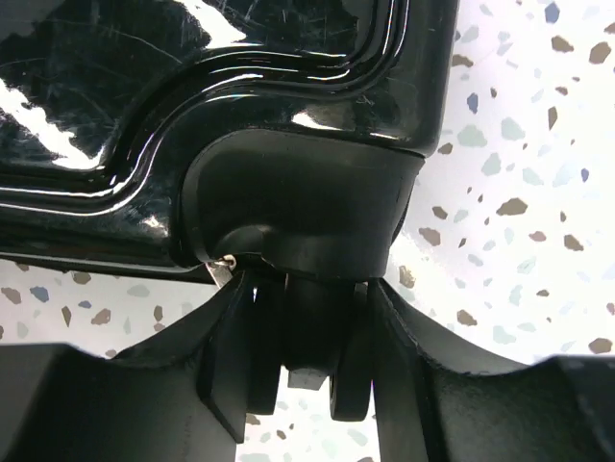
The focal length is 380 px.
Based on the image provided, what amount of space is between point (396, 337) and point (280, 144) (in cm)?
5.8

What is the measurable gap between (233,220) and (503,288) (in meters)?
0.278

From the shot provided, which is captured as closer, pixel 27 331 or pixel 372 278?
pixel 372 278

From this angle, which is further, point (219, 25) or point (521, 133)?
point (521, 133)

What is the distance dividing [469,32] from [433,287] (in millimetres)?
209

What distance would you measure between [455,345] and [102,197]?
0.097 metres

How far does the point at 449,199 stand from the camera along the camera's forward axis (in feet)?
1.025

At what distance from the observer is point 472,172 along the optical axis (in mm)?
310

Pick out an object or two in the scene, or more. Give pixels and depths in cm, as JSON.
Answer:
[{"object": "glossy black shell", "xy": [240, 87], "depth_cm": 9.9}, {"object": "corner wheel", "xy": [312, 327], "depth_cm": 12.4}]

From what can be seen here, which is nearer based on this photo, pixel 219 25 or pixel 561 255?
pixel 219 25

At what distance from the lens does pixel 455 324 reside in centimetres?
32.1

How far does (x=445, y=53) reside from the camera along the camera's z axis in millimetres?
103

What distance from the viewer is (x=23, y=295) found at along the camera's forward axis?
33.5cm

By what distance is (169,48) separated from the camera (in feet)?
0.318

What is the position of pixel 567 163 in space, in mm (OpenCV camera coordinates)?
(206, -60, 306)

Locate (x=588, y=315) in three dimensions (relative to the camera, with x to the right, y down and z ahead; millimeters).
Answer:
(231, 66, 315)

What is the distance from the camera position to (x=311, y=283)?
120 millimetres

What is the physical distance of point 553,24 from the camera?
11.70 inches
